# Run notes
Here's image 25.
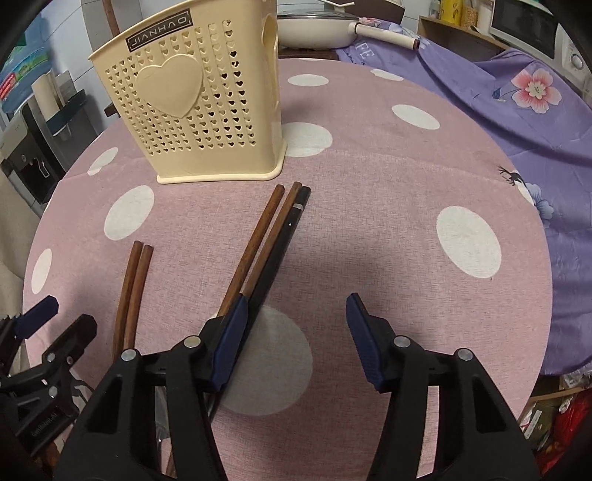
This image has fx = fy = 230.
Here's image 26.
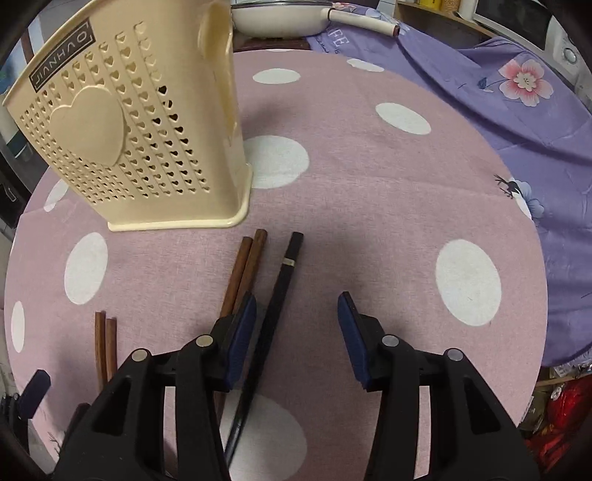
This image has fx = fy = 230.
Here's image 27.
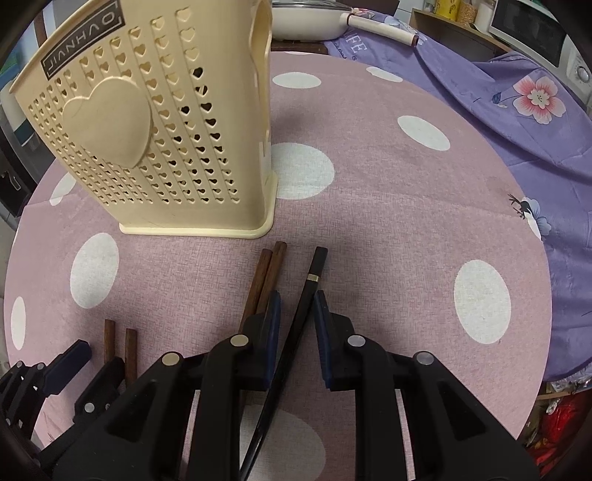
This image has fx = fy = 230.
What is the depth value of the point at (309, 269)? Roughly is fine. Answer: 0.14 meters.
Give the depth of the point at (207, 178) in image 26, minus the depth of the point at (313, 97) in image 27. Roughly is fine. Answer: -0.13 meters.
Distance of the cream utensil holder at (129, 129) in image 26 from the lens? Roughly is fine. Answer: 0.07 meters.
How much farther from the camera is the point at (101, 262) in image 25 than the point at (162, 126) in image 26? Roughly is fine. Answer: 0.08 meters.
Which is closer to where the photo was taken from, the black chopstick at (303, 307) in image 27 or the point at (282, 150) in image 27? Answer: The black chopstick at (303, 307) in image 27.
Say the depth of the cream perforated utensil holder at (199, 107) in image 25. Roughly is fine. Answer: 0.13 meters.
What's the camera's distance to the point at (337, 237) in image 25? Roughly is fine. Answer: 0.15 meters.
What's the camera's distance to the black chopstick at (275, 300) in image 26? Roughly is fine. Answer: 0.13 meters.
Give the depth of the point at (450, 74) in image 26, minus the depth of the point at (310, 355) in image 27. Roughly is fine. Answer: 0.23 meters.
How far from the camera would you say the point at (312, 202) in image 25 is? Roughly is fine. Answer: 0.17 meters.
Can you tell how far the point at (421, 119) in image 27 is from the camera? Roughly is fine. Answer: 0.24 meters.
